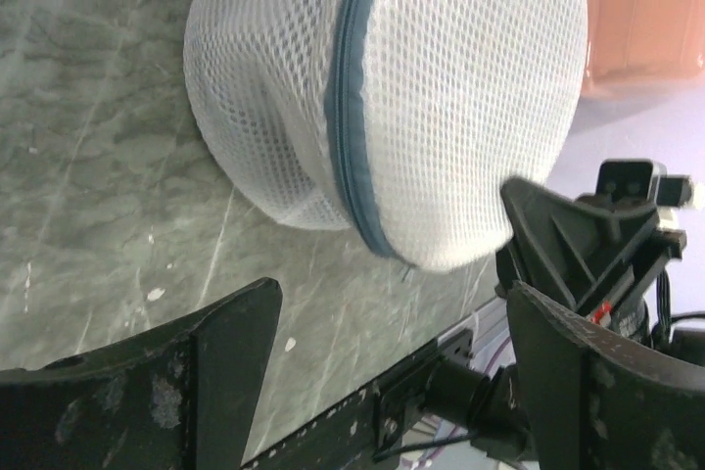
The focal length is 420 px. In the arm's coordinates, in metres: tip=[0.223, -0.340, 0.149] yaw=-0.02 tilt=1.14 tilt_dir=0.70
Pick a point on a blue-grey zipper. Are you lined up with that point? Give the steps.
Blue-grey zipper: pixel (340, 127)
Where the gripper would land if it went straight down: (176, 236)
Gap right in the picture: about -0.010 m, ignoring height (the point only appears right of the landing spot because of the viewpoint)
Gap up in the picture: about 0.054 m
Picture right, in the arm's axes = (cos(yaw), sin(yaw)) = (cos(-0.02), sin(-0.02)) = (1.000, -0.020)
Picture up, in the arm's axes = (-sin(yaw), cos(yaw)) = (0.020, 1.000)
Move = gap right * picture right + gap up * picture up = -0.010 * (1.000, -0.020) + 0.054 * (0.020, 1.000) = (-0.009, 0.054) m
Goal = tip + move = (0.223, -0.340) + (-0.009, 0.054) = (0.214, -0.286) m
Length of the move = sqrt((-0.009)^2 + 0.054^2) = 0.055 m
Lined up (within 0.02 m)? 0.055 >= 0.02, so no
